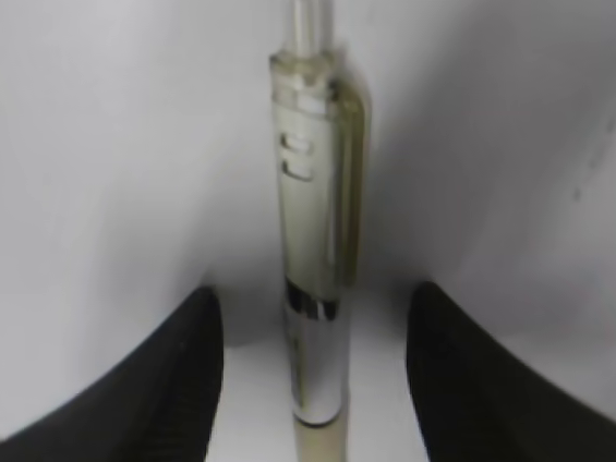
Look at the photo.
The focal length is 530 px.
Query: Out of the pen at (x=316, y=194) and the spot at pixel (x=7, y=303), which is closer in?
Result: the pen at (x=316, y=194)
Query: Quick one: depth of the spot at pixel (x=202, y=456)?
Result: 10.5 cm
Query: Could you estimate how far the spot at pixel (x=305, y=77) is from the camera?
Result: 8.9 cm
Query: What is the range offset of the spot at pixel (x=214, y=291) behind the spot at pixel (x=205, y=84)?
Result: 2.5 cm
